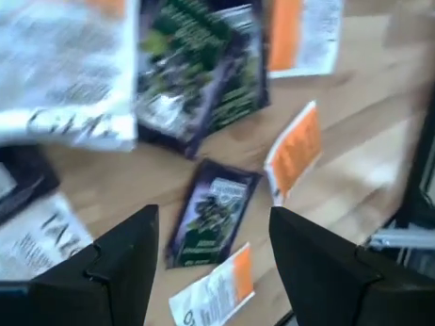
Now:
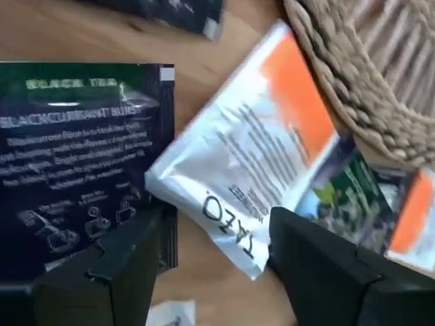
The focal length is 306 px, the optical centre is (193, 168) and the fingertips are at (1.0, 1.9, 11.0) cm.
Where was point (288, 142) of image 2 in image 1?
[75, 13]
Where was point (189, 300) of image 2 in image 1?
[57, 193]
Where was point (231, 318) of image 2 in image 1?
[120, 192]
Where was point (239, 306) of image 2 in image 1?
[123, 181]
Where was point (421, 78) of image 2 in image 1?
out of view
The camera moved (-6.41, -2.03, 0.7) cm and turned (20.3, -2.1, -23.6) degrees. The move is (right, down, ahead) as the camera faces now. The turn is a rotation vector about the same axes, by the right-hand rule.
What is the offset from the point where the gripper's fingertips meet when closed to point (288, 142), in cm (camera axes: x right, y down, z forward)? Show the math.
In image 1: (75, 13)
Lens distortion: small
With the camera's turn undone = (75, 13) rotated by (-20.3, 2.1, 23.6) degrees = (143, 104)
Disparity in x = 143 - 288 = -145 px
Pixels from centre = 143 - 193 = -50 px
Depth = (focal length · move right - pixels from centre · move ahead) / disparity = (306 · (-6.41) - (-50) · 0.7) / (-145) = (-1961.46 - (-35)) / (-145) = -1926.46 / (-145) = 13.3 cm
Right of the camera = (x - centre x) · depth / focal length = (288 - 193) · 13.3 / 306 = 4.1 cm
Down from the camera = (y - centre y) · depth / focal length = (142 - 168) · 13.3 / 306 = -1.1 cm
Offset = (right, down, depth) - fingertips = (4.1, -1.1, 13.3) - (1.0, 1.9, 11.0) = (3.1, -3.0, 2.3) cm
Between the fingers? no
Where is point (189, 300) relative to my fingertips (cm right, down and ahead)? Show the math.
In image 1: (57, 193)
Lens distortion: small
With the camera's turn undone = (57, 193) rotated by (-20.3, 2.1, 23.6) degrees = (41, 246)
Disparity in x = 41 - 189 = -148 px
Pixels from centre = 41 - 193 = -152 px
Depth = (focal length · move right - pixels from centre · move ahead) / disparity = (306 · (-6.41) - (-152) · 0.7) / (-148) = (-1961.46 - (-106.4)) / (-148) = -1855.06 / (-148) = 12.5 cm
Right of the camera = (x - centre x) · depth / focal length = (189 - 193) · 12.5 / 306 = -0.2 cm
Down from the camera = (y - centre y) · depth / focal length = (300 - 168) · 12.5 / 306 = 5.4 cm
Offset = (right, down, depth) - fingertips = (-0.2, 5.4, 12.5) - (1.0, 1.9, 11.0) = (-1.2, 3.5, 1.5) cm
Between the fingers? no
